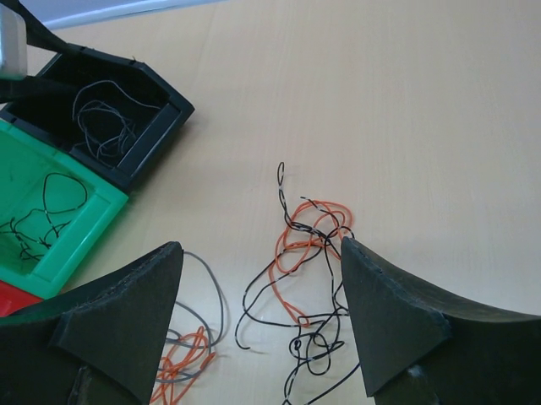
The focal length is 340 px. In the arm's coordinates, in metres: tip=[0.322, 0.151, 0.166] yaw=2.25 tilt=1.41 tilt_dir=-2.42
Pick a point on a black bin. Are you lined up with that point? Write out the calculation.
Black bin: at (46, 117)
Going straight down, the gripper lands at: (313, 315)
Gap right in the image: about -0.300 m
Gap up in the image: about 0.237 m
Image right, in the arm's axes = (cos(yaw), sin(yaw)) = (cos(2.25), sin(2.25)) = (-0.628, 0.778)
Image up, in the arm's axes = (-sin(yaw), cos(yaw)) = (-0.778, -0.628)
Move = gap right * image right + gap up * image up = -0.300 * (-0.628, 0.778) + 0.237 * (-0.778, -0.628) = (0.004, -0.382) m
New position = tip + move = (0.322, 0.151) + (0.004, -0.382) = (0.326, -0.231) m
Distance to move = sqrt(0.004^2 + (-0.382)^2) = 0.382 m
Lined up (within 0.02 m)? 0.382 >= 0.02, so no
